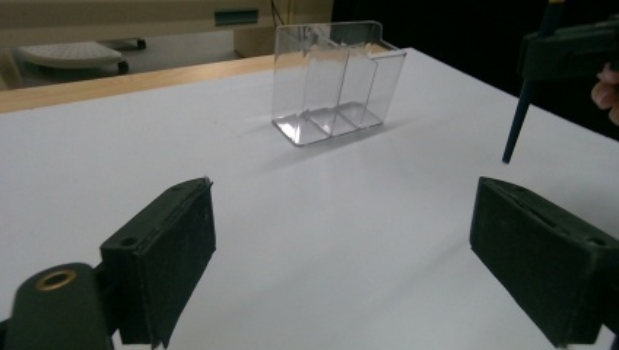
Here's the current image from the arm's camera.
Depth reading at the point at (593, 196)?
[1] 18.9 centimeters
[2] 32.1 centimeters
2
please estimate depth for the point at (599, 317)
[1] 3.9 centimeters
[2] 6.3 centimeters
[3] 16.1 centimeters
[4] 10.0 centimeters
2
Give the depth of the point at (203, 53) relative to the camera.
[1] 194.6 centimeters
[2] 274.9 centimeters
1
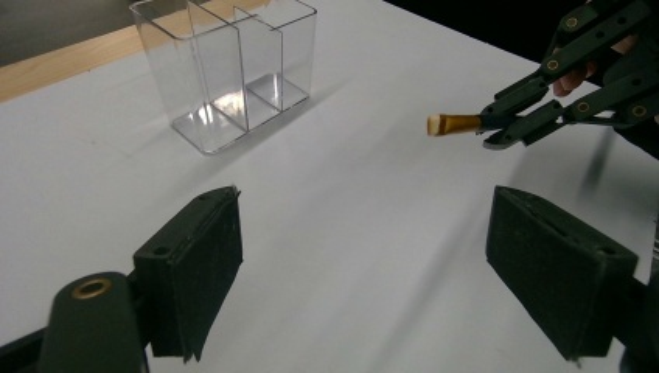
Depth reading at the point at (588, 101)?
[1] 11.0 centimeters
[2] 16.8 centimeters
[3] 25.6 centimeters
2
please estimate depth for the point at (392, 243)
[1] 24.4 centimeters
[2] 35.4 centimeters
1
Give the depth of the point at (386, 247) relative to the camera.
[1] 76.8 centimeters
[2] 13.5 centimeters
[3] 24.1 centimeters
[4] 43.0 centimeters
3
